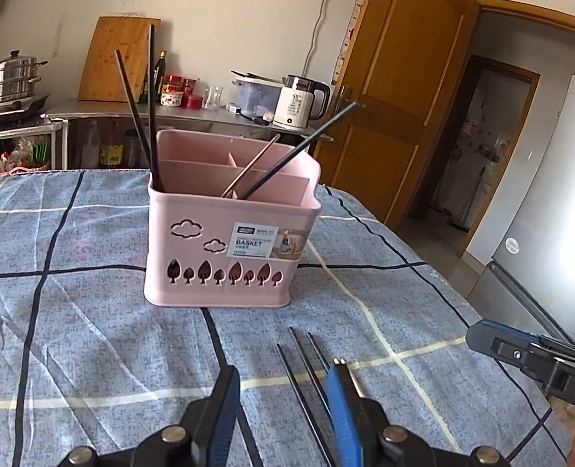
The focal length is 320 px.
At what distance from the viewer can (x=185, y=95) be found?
1.38 m

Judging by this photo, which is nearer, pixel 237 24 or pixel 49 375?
pixel 49 375

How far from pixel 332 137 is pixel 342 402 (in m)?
1.55

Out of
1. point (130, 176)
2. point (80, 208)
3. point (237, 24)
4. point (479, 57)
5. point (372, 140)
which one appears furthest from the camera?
point (479, 57)

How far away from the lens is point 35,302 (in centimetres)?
21.7

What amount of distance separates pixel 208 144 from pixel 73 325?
0.21 meters

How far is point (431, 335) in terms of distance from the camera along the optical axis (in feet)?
1.08

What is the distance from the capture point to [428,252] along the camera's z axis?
2.62m

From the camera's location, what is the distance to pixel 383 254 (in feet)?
1.61

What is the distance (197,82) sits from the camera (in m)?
1.45

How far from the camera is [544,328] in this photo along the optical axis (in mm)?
724

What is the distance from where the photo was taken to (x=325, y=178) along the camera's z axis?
5.408 ft

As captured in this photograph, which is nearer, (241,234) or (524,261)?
(241,234)

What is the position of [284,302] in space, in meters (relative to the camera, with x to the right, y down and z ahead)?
(-0.003, 0.070, 0.320)

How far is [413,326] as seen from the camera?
1.094 ft

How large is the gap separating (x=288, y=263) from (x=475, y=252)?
298.8 cm

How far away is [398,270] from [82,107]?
1.28m

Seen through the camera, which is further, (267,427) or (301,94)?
(301,94)

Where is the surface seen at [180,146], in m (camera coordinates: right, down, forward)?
(-0.104, -0.090, 0.296)

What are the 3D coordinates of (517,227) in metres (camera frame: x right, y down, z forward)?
(0.769, -0.059, 0.868)

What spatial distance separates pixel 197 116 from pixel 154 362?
116.1cm

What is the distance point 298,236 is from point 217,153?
0.12m

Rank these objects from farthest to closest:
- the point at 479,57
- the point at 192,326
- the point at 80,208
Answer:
the point at 479,57 → the point at 80,208 → the point at 192,326
